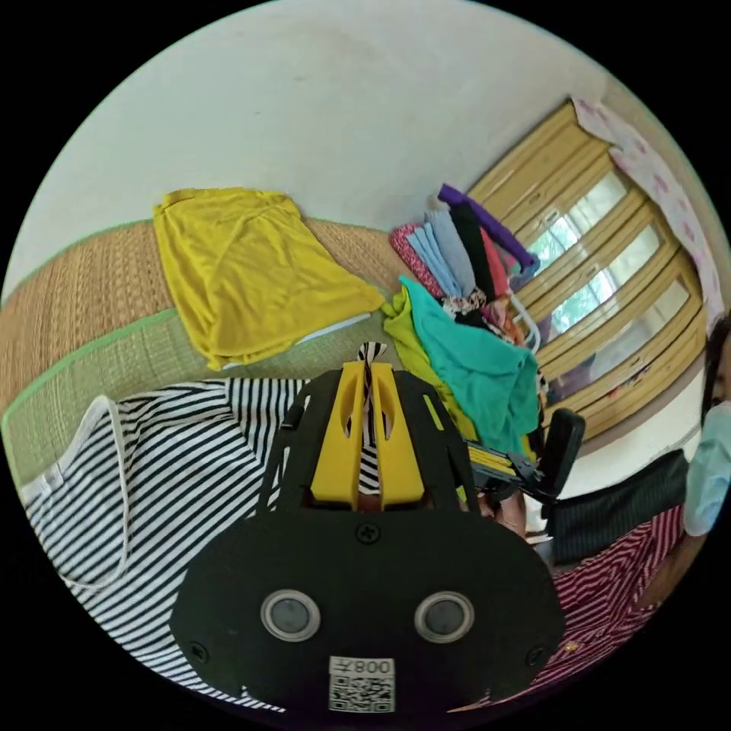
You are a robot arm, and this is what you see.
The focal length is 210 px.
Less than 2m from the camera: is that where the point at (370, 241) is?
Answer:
Yes.
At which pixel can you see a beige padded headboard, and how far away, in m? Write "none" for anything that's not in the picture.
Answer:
none
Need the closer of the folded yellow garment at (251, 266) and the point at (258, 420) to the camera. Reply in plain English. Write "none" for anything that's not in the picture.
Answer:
Looks like the point at (258, 420).
